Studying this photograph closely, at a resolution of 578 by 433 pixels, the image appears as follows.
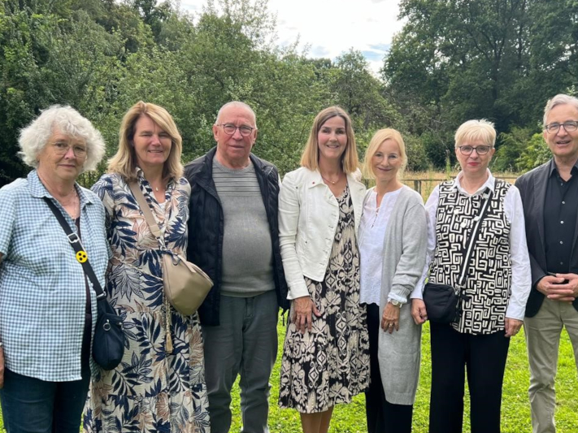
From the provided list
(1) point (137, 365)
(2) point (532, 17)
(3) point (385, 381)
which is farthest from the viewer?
(2) point (532, 17)

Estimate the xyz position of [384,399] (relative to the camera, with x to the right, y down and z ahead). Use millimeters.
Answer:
(616, 1183, 3543)

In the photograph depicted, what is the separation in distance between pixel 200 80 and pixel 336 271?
977cm

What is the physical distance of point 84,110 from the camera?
18.0m

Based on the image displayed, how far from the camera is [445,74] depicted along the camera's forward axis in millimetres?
42977

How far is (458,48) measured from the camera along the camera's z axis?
1661 inches

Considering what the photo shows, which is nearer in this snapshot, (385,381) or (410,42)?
(385,381)

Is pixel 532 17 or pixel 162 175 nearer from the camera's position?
pixel 162 175

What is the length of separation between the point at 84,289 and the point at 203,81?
10.3m

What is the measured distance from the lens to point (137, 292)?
2887 millimetres

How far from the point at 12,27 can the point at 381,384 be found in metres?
18.7

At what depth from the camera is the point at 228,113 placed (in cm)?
335

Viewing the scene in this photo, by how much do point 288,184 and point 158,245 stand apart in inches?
35.5

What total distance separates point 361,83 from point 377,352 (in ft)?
102

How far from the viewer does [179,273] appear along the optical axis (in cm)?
291

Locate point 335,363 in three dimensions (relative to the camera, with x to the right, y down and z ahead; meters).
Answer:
(0.29, 0.90, 3.39)

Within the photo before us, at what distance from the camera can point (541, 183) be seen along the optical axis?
11.4 ft

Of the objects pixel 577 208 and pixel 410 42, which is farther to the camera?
pixel 410 42

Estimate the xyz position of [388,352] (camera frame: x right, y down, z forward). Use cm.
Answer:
(61, 83, 338)

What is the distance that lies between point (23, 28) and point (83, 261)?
59.8ft

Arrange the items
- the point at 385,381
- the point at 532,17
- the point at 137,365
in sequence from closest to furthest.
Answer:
the point at 137,365, the point at 385,381, the point at 532,17

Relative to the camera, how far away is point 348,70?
33.4 meters

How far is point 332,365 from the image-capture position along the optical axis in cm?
339
